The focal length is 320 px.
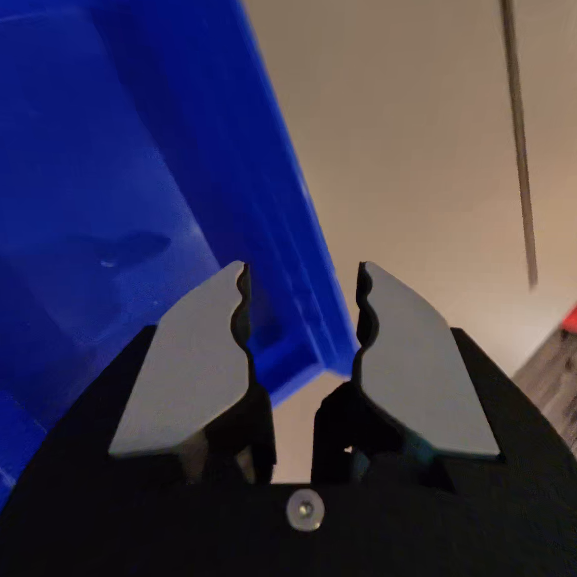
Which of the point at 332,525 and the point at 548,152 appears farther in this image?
the point at 548,152

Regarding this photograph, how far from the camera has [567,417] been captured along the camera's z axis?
8.900 ft

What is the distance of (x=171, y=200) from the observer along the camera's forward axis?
0.770ft

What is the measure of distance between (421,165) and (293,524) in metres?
0.363

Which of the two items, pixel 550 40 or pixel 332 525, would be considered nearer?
pixel 332 525

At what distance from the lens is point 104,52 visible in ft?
0.655

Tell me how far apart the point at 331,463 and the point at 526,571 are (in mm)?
282

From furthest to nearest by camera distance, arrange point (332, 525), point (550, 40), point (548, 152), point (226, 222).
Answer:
1. point (548, 152)
2. point (550, 40)
3. point (226, 222)
4. point (332, 525)

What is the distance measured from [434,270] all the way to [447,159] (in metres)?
0.127

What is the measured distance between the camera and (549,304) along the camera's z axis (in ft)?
1.807

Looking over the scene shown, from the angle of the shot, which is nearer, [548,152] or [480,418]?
[480,418]

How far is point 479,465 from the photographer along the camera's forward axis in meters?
0.059

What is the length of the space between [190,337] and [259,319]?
197 mm

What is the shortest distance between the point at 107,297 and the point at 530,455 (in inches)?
9.60

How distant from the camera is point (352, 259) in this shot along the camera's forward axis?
32.5 cm

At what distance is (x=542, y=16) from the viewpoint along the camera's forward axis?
373 millimetres

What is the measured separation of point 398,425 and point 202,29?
0.193 metres

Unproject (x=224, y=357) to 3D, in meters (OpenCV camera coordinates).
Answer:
(-0.016, 0.018, 0.083)

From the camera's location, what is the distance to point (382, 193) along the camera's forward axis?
12.69 inches

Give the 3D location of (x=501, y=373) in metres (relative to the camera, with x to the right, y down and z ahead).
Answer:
(0.052, 0.021, 0.076)

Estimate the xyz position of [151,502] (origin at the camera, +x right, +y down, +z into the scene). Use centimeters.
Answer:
(-2.1, 3.4, 5.2)

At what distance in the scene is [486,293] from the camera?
451 millimetres

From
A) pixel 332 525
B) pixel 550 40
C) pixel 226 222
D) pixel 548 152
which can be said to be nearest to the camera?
pixel 332 525
